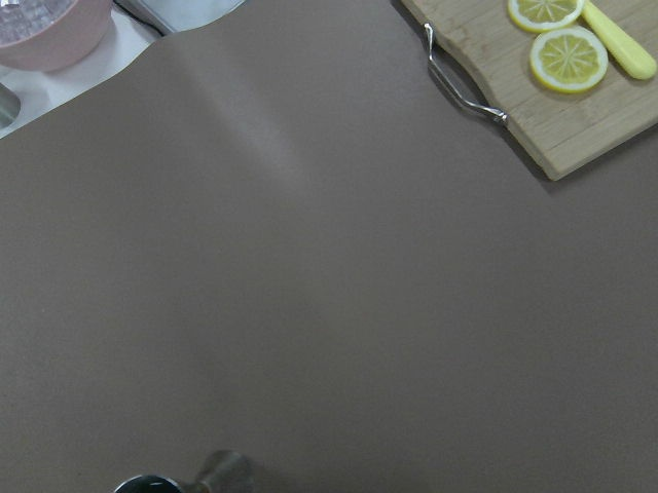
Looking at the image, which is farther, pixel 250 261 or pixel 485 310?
pixel 250 261

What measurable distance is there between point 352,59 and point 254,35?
9.8cm

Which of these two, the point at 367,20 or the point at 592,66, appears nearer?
the point at 592,66

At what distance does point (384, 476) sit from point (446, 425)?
0.06 meters

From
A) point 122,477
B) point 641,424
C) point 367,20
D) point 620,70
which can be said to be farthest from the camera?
point 367,20

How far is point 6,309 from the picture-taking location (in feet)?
1.32

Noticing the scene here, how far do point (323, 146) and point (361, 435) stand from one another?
234mm

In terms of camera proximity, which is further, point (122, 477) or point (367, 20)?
point (367, 20)

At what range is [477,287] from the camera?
360 mm

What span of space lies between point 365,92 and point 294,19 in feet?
0.35

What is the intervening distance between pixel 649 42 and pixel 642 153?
0.09 metres

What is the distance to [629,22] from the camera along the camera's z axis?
38.9cm

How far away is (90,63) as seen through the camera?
1.938 ft

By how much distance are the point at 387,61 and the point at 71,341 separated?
1.178 feet

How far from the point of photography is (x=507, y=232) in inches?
14.53

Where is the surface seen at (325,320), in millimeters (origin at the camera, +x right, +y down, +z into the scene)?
(-3, 55, 367)

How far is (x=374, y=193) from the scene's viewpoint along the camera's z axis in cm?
39.2

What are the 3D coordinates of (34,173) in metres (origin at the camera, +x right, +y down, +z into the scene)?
(-0.271, -0.070, 0.439)

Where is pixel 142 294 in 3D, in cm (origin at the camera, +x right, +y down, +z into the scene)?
(-15.4, 3.7, 39.2)

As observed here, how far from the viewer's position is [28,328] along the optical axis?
1.299ft

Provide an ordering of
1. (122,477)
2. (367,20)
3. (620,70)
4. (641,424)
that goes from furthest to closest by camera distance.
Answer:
(367,20), (620,70), (122,477), (641,424)

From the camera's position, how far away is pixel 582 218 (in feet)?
1.20

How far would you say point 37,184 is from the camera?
43.5cm
